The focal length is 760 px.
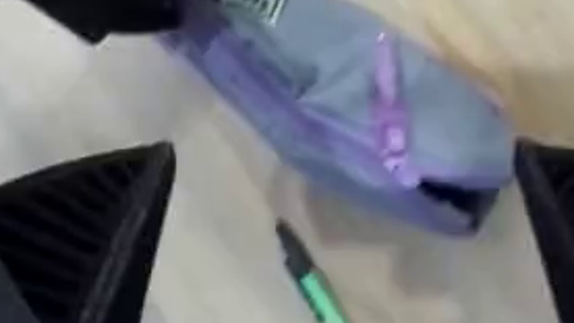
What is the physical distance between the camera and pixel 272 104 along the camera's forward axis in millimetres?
366

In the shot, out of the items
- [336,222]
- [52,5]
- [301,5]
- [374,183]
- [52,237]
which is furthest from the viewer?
[336,222]

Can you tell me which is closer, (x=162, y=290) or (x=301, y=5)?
(x=301, y=5)

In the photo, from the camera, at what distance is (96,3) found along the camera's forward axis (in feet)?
1.06

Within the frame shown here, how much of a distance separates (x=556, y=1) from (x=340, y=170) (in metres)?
0.17

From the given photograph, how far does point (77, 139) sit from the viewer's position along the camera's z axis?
1.558 feet

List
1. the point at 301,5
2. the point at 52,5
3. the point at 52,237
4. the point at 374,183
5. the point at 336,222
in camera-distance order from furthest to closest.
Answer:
the point at 336,222 > the point at 301,5 > the point at 374,183 > the point at 52,5 > the point at 52,237

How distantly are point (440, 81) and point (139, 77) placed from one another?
187mm

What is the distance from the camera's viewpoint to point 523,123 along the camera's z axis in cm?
42.7

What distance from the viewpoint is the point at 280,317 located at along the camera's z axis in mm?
471

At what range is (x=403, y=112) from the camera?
37.1 centimetres

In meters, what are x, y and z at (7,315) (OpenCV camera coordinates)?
(-0.043, 0.024, 0.124)

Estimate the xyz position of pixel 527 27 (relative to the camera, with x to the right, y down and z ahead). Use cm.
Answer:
(13.6, -7.6, 41.8)

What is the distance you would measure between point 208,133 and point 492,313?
199mm

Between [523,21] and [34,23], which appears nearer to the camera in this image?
[523,21]

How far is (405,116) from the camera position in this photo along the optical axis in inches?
14.56

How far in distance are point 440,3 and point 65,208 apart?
1.029 ft

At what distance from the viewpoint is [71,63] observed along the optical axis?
0.47m

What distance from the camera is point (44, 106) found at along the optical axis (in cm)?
47.5

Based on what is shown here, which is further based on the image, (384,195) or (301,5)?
(301,5)

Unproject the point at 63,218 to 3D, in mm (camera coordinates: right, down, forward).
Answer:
(-45, 11, 156)

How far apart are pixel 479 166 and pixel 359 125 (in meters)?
0.06

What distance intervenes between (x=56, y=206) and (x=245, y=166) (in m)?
0.30
